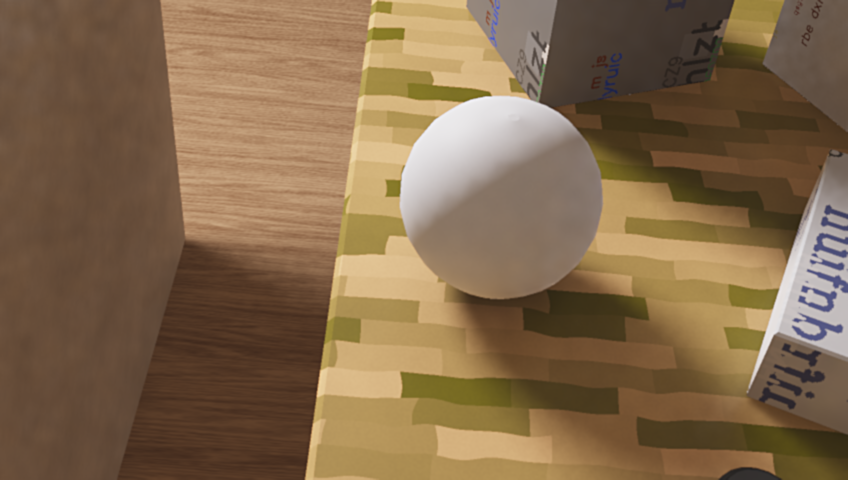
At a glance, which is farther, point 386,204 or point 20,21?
point 20,21

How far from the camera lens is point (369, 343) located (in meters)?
0.307

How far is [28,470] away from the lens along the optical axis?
0.774 meters

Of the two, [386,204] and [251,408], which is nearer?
[386,204]

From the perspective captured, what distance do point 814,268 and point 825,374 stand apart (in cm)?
3.2

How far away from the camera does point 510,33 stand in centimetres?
39.8

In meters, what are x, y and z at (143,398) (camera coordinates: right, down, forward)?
(-0.280, 0.158, 1.104)

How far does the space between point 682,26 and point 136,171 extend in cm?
72.1

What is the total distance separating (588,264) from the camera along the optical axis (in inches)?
13.21

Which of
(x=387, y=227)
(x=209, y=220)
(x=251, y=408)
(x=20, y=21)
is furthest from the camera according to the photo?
(x=209, y=220)

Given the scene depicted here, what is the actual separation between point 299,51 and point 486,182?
1.309 meters

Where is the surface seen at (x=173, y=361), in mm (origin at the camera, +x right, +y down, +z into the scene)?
(-258, 125, 1140)

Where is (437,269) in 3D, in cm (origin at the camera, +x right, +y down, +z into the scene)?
(0.4, 0.8, 30.2)

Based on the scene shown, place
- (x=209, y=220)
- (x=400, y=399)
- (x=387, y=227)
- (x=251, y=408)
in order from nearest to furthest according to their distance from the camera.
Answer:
(x=400, y=399)
(x=387, y=227)
(x=251, y=408)
(x=209, y=220)

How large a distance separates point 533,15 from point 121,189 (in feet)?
2.172

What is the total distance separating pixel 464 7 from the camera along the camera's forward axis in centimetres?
43.4

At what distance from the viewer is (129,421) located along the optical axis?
1067mm

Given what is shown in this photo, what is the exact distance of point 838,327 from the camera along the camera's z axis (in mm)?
287

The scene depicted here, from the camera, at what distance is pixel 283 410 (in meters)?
1.106

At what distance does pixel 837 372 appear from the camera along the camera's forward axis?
0.929 feet

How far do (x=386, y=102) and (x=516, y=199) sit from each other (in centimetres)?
11.6

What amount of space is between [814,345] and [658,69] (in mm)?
145

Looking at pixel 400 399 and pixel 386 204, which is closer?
pixel 400 399
